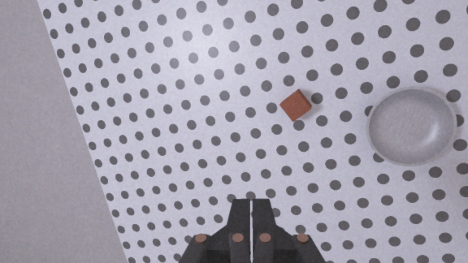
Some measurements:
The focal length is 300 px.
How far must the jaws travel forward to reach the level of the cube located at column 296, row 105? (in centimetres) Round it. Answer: Depth-wise, along the approach, the cube located at column 296, row 105 lies in front of the fingers by 21 centimetres.
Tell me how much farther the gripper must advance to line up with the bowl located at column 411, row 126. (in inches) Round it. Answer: Projected onto the approach axis, the distance from the fingertips to the bowl located at column 411, row 126 comes to 8 inches.
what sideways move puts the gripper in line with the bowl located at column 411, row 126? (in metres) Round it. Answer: Laterally, the bowl located at column 411, row 126 lies away from the gripper tips by 0.18 metres right.
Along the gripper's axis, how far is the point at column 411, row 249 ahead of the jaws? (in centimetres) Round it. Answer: Depth-wise, along the approach, the point at column 411, row 249 lies in front of the fingers by 16 centimetres.
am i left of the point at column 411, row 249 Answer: yes
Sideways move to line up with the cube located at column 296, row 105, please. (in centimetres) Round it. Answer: The lateral offset of the cube located at column 296, row 105 from the gripper fingertips is 5 centimetres right.
